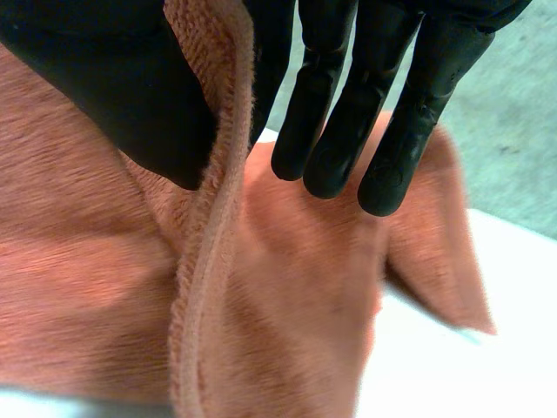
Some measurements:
Could you work out the distance between the spot at (x=544, y=111) and the spot at (x=541, y=124) (inches)?
=> 0.8 inches
Could you work out the distance between the spot at (x=520, y=117) and the spot at (x=470, y=171) (inches)?
=> 4.2 inches
Could you work out the distance between the spot at (x=513, y=133) and the spot at (x=473, y=125) (inches)?
=> 2.4 inches
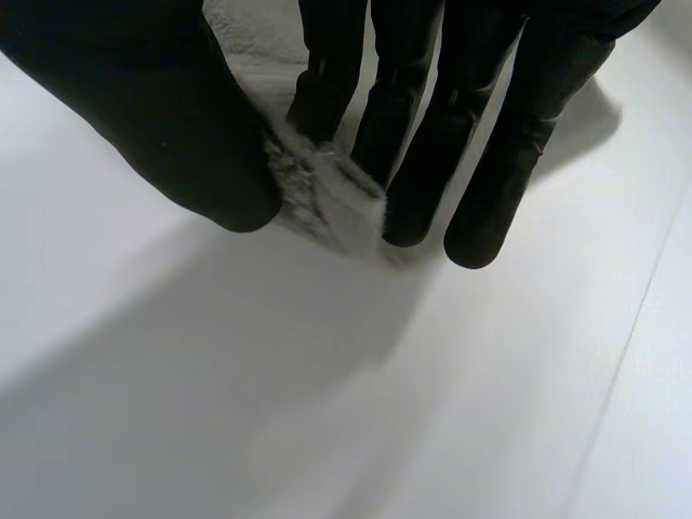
Could you work out the distance between the spot at (x=564, y=353) and the spot at (x=71, y=369) (inches)?
=> 8.8 inches
Could you work out the distance between the spot at (x=372, y=303) and the spot at (x=621, y=493) (inches)?
=> 5.8 inches
Could you work out the distance between the spot at (x=413, y=318) and the spot at (x=308, y=387) (inches)?
=> 2.2 inches
